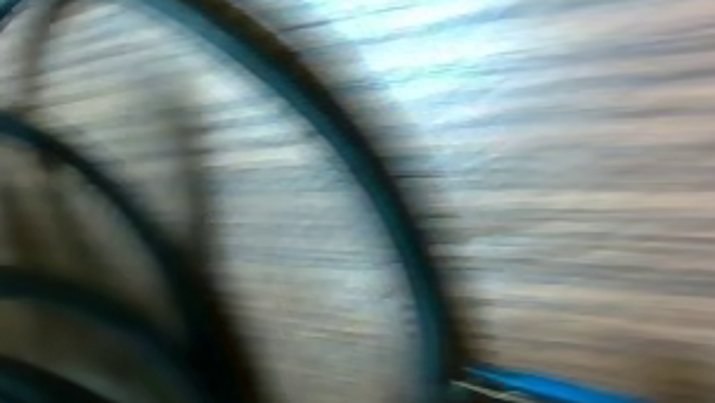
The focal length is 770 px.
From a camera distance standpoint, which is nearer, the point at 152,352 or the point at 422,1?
the point at 422,1

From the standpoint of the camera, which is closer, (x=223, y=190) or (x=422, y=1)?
(x=422, y=1)

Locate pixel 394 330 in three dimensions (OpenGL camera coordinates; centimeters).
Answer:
(0.4, -1.8, -10.7)

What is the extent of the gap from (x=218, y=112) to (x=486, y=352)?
0.050 m

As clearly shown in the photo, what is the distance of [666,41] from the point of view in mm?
81

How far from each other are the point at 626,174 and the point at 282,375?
6.1 centimetres

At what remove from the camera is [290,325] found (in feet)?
0.385

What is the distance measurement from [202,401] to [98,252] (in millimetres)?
36

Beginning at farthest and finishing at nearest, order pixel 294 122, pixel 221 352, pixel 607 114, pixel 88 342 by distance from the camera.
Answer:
pixel 88 342
pixel 221 352
pixel 294 122
pixel 607 114

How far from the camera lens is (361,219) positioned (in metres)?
0.105

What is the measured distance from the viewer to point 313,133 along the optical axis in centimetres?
10.5

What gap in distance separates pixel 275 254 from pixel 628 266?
0.048 meters

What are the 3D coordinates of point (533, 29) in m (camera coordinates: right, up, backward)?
(0.018, 0.018, -0.087)

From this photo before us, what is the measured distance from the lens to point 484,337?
10.0cm

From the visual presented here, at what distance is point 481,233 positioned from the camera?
3.78 inches

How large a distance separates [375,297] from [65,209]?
0.228ft

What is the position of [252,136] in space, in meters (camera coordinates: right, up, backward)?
(-0.015, 0.009, -0.111)

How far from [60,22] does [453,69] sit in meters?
0.073

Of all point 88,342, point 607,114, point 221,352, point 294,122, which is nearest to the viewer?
point 607,114

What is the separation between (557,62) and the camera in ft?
0.283

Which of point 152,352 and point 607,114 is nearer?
point 607,114

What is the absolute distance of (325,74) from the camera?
102 mm

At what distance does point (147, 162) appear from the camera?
12.5 cm
